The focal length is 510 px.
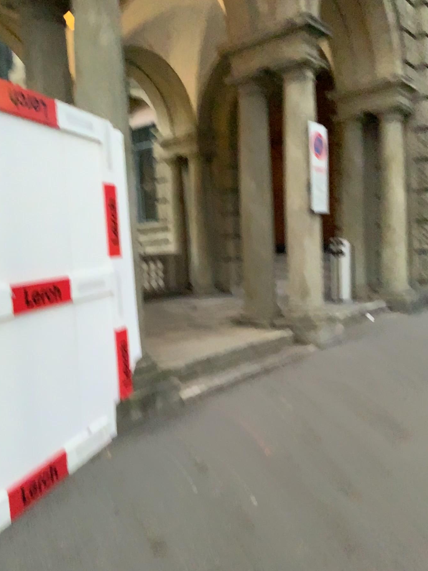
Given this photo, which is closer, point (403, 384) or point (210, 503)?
point (210, 503)

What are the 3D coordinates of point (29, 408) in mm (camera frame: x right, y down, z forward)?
(-945, 627, 2592)

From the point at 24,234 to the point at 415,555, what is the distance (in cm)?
232

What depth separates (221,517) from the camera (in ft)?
8.11

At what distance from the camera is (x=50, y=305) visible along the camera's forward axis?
2.74m

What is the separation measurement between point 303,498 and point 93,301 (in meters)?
1.68

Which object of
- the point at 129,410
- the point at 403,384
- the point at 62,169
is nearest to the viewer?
the point at 62,169

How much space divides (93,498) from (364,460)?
62.6 inches

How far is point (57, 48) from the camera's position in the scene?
13.6 feet

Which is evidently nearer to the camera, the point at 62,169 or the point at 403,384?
the point at 62,169

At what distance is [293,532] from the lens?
2.33 m

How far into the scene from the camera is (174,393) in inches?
160

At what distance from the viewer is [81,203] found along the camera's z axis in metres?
3.07

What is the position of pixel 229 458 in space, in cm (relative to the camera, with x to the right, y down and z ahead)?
(9, 107, 315)

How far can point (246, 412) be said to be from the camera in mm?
3967

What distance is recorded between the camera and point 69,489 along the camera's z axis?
2798 mm

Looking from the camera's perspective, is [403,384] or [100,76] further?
[403,384]

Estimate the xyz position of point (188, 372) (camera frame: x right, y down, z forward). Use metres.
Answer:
(-0.23, 0.79, 4.61)

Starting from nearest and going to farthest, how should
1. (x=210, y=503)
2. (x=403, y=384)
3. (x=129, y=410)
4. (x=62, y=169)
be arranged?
(x=210, y=503), (x=62, y=169), (x=129, y=410), (x=403, y=384)

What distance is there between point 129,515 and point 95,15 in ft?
11.5

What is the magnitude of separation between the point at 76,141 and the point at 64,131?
14 cm

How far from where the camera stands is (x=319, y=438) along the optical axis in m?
3.41

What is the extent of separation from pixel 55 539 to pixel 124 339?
4.65ft
